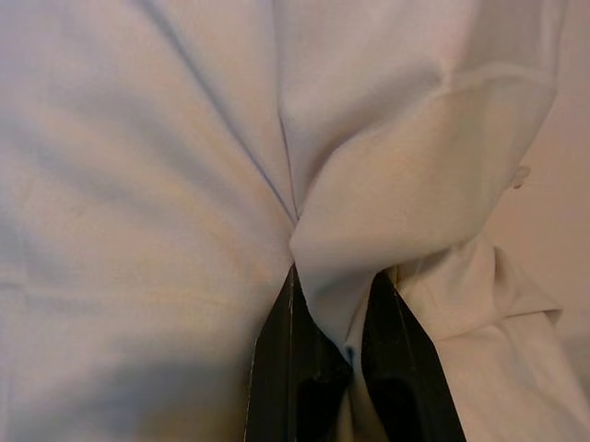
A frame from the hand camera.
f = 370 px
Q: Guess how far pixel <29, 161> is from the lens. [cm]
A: About 9.1 cm from the camera.
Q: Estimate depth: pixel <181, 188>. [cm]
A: Around 9.0 cm.
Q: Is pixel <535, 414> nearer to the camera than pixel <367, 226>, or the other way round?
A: Pixel <367, 226> is closest.
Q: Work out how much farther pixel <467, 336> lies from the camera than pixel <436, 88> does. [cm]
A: 3.3 cm, approximately.
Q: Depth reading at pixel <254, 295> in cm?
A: About 8.4 cm.
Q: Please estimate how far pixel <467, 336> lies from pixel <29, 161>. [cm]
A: Roughly 12.0 cm.
